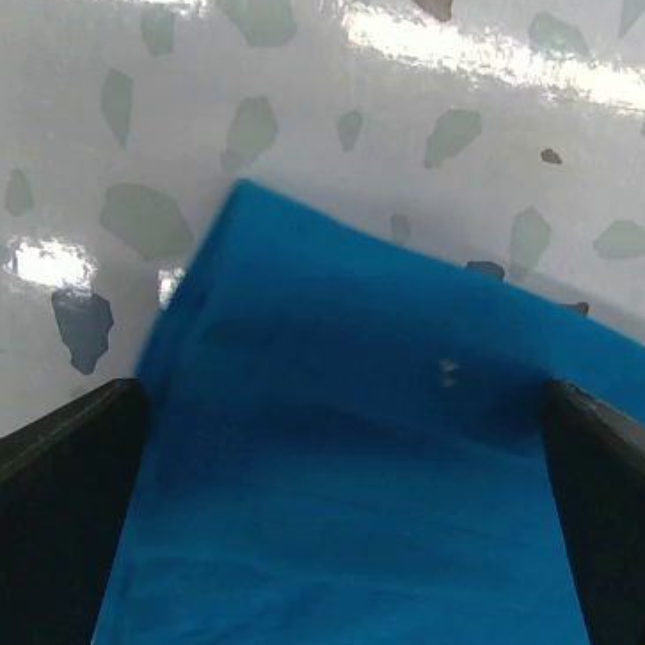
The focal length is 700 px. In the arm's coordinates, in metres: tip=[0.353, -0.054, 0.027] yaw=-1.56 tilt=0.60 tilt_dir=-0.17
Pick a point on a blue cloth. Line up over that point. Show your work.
Blue cloth: at (342, 535)
Where the gripper would land: (338, 377)
Error right in the image ≈ 0.001 m
Error up in the image ≈ -0.043 m
Image right, in the arm's axes = (cos(yaw), sin(yaw)) = (cos(-1.56), sin(-1.56)) = (0.011, -1.000)
Image up, in the arm's axes = (-sin(yaw), cos(yaw)) = (1.000, 0.011)
Move = error right × image right + error up × image up = 0.001 × (0.011, -1.000) + (-0.043) × (1.000, 0.011) = (-0.043, -0.001) m
Target = tip + move = (0.353, -0.054) + (-0.043, -0.001) = (0.310, -0.055) m
Distance to move = √((-0.043)² + (-0.001)²) = 0.043 m
Lined up to begin with (within 0.02 m)? 0.043 ≥ 0.02, so no
